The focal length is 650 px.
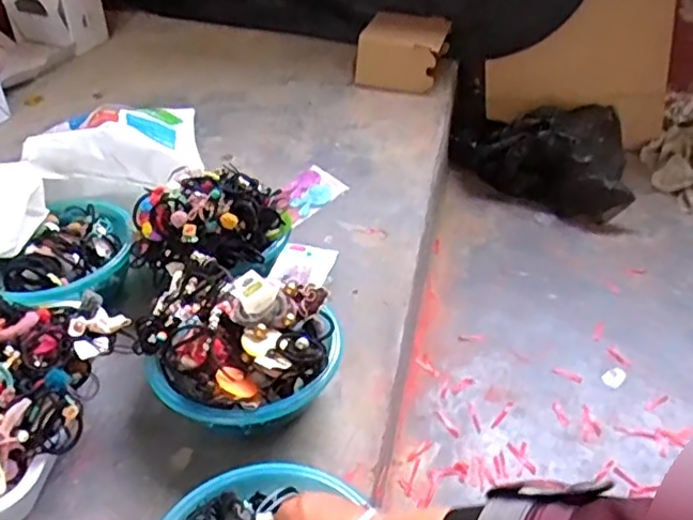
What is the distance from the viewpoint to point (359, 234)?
107.5 cm

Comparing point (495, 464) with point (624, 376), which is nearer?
point (495, 464)

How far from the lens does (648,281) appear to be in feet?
4.192

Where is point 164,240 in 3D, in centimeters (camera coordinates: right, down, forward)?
(-24.6, -2.7, 87.7)

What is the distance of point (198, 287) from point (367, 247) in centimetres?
33.9

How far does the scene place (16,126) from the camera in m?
1.314

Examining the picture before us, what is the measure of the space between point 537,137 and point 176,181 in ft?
2.947

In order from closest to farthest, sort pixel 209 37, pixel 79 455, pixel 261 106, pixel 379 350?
pixel 79 455 < pixel 379 350 < pixel 261 106 < pixel 209 37

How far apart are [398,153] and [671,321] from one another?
0.596 m

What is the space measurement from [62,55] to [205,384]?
49.93 inches

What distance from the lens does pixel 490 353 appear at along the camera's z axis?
1.132 m

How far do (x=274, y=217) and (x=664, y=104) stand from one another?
3.989ft

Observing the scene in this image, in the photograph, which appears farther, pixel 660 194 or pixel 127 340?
pixel 660 194

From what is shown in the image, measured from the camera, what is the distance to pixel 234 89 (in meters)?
1.526

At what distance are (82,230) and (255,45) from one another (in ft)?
3.282

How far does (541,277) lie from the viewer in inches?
49.93

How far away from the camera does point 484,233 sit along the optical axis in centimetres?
140.6

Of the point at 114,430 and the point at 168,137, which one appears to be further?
the point at 168,137

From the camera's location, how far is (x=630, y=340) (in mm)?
1132

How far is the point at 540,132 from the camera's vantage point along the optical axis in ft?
4.785

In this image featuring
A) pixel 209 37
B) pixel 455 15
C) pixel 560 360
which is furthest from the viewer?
pixel 209 37

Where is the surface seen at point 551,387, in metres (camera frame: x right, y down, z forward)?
(0.338, 0.211, 1.074)

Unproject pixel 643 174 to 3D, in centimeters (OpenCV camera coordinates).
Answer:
(69.3, -19.9, 151.8)
